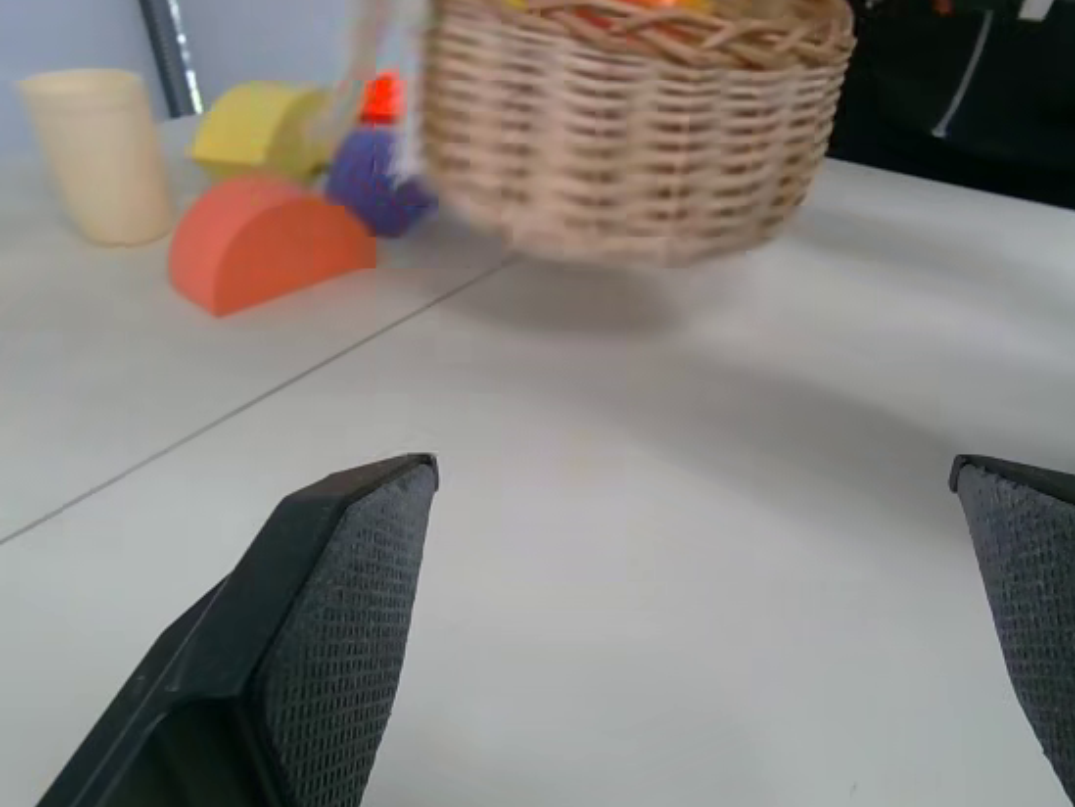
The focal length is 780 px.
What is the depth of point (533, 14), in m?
0.252
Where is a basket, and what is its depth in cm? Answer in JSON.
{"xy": [627, 110], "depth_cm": 26.3}
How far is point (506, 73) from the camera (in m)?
0.265
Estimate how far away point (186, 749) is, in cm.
5.6
